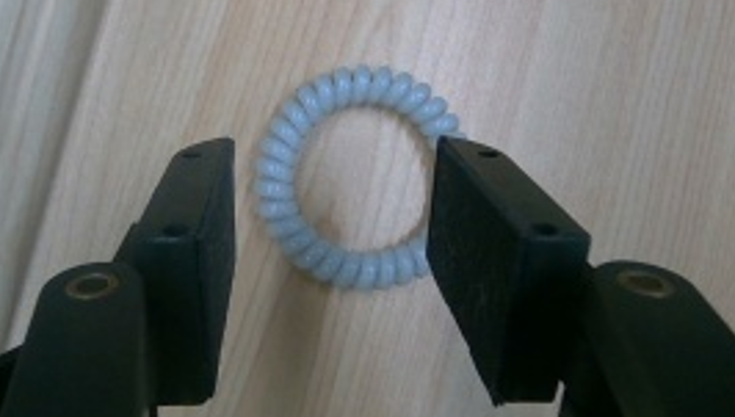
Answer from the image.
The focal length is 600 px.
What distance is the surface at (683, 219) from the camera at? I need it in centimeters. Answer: about 16.7 cm
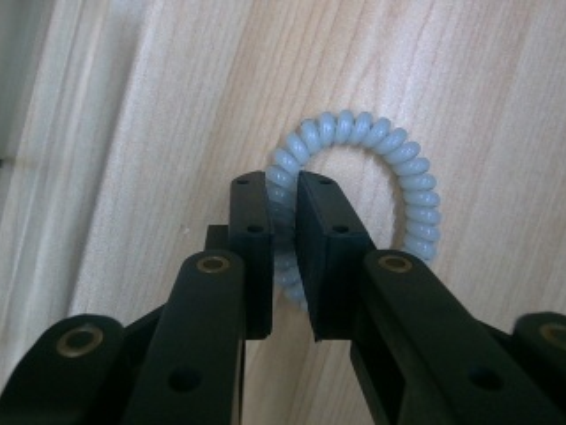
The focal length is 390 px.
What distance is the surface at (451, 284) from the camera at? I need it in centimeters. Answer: about 11.6 cm
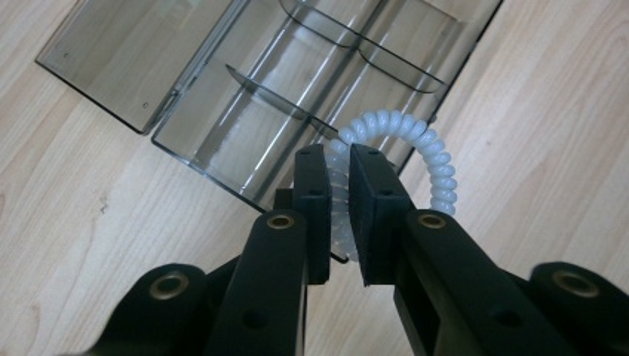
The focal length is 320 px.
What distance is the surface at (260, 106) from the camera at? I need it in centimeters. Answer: about 21.9 cm
